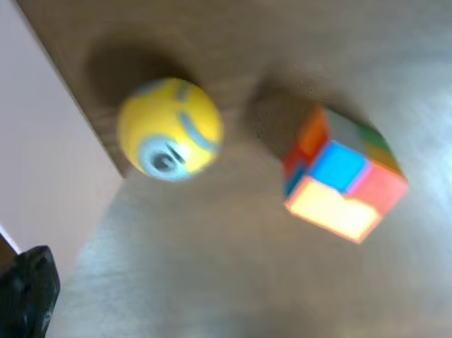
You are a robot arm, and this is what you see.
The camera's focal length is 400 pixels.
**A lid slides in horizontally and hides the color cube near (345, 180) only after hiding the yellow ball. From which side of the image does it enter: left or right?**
left

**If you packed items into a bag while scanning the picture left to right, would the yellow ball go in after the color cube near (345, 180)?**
no

